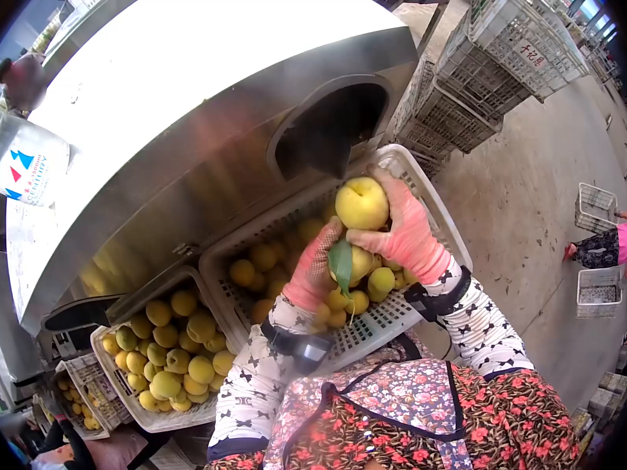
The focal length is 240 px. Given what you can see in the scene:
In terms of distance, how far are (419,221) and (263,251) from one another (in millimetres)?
458

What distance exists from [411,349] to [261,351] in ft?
0.97

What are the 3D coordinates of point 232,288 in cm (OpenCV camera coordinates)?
(-20.0, 13.3, 56.4)

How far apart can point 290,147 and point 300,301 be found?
0.787 ft

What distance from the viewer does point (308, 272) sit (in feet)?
1.07

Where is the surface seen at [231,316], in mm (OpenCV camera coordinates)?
(-175, 173, 472)

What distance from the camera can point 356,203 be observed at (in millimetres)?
292

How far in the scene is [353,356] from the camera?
45.6 cm

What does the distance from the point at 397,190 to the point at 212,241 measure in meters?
0.36

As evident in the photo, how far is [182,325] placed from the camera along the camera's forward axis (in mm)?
562

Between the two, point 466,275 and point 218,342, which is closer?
point 466,275

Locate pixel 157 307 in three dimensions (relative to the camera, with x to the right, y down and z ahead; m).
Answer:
(-0.402, 0.184, 0.506)

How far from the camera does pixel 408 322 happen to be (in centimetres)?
45.5

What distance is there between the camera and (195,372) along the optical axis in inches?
19.05

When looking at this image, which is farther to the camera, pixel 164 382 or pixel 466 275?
pixel 164 382

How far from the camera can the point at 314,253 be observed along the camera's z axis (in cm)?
32.2

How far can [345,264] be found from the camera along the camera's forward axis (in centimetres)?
31.2

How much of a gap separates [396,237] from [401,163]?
321mm

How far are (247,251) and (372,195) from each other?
16.72 inches

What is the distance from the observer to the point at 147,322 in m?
0.53
